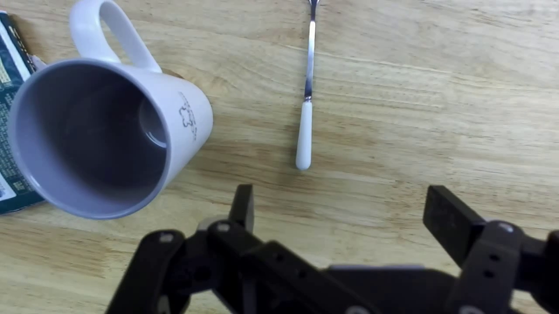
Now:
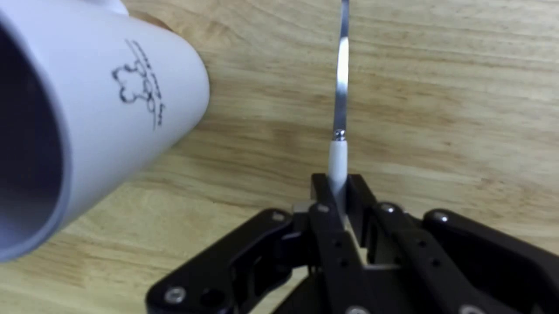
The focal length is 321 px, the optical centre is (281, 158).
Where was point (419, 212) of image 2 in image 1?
[358, 204]
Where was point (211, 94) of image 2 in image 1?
[213, 124]
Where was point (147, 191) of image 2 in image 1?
[162, 195]
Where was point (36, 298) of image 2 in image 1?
[59, 290]
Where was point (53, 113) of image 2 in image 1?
[165, 130]
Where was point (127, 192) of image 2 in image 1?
hidden
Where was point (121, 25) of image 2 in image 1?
[175, 85]
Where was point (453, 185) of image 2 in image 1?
[378, 185]
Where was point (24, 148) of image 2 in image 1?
[103, 157]
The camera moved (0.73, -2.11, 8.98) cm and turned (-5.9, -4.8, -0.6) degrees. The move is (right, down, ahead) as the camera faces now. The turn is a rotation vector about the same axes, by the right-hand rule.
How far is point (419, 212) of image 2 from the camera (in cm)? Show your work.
Same point in image 1: (358, 204)
Lens distortion: small
Corrected for the turn = (358, 204) rotated by (5.9, 4.8, 0.6) degrees = (386, 172)
Shift in y = 172 - 212 = -40 px
Pixels from centre = 172 - 158 = 14 px
Depth = (focal length · move down - pixels from centre · move ahead) / shift = (321 · (-2.11) - 14 · 8.98) / (-40) = (-677.31 - 125.72) / (-40) = -803.03 / (-40) = 20.1 cm
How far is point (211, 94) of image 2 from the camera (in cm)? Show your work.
Same point in image 1: (213, 124)
Lens distortion: small
Corrected for the turn = (213, 124) rotated by (5.9, 4.8, 0.6) degrees = (240, 90)
Shift in x = 240 - 211 = 29 px
Pixels from centre = 240 - 281 = -41 px
Depth = (focal length · move right - pixels from centre · move ahead) / shift = (321 · 0.73 - (-41) · 8.98) / 29 = (234.33 - (-368.18)) / 29 = 602.51 / 29 = 20.8 cm
